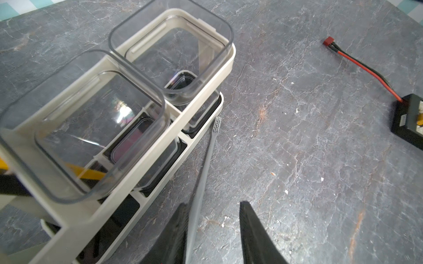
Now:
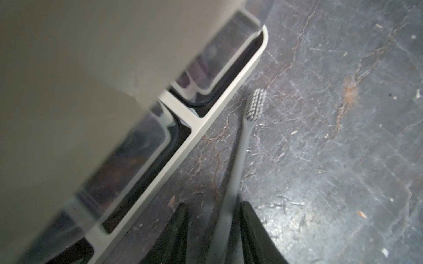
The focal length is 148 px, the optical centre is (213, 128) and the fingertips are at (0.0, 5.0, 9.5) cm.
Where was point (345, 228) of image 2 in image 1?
[265, 182]
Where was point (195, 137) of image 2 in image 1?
[189, 148]
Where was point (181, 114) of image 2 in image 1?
[182, 137]
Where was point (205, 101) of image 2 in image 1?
[193, 130]
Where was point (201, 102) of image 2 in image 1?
[192, 131]
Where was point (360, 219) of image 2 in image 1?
[272, 176]
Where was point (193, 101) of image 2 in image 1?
[188, 130]
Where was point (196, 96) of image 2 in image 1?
[189, 128]
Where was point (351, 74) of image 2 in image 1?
[262, 104]
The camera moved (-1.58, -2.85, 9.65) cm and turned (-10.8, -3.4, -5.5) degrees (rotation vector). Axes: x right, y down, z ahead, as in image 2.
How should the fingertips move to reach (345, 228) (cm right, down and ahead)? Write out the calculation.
Match in image 1: (265, 182)
Lens distortion: small
With the camera's turn undone = (265, 182) rotated by (10.8, 3.4, 5.5) degrees = (268, 158)
Disparity in x = 268 - 345 = -77 px
Pixels from centre = 268 - 213 = 55 px
Depth = (focal length × move right - pixels from centre × move ahead) / disparity = (148 × (-1.58) - 55 × 9.65) / (-77) = (-233.84 - 530.75) / (-77) = -764.59 / (-77) = 9.9 cm
Right of the camera ≈ 8.9 cm
Down from the camera ≈ 6.4 cm
Offset = (right, down, depth) - fingertips = (8.9, 6.4, 9.9) - (0.0, 5.0, 9.5) = (8.9, 1.4, 0.4) cm
Between the fingers? no
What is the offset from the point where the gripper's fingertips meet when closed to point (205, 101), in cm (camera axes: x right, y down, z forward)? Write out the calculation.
Match in image 1: (193, 130)
Lens distortion: small
With the camera's turn undone = (193, 130) rotated by (10.8, 3.4, 5.5) degrees = (203, 100)
Disparity in x = 203 - 205 = -2 px, too small to triangulate
Depth by eye ≈ 9.2 cm
Right of the camera ≈ -0.5 cm
Down from the camera ≈ -1.5 cm
Offset = (right, down, depth) - fingertips = (-0.5, -1.5, 9.2) - (0.0, 5.0, 9.5) = (-0.5, -6.5, -0.3) cm
Between the fingers? no
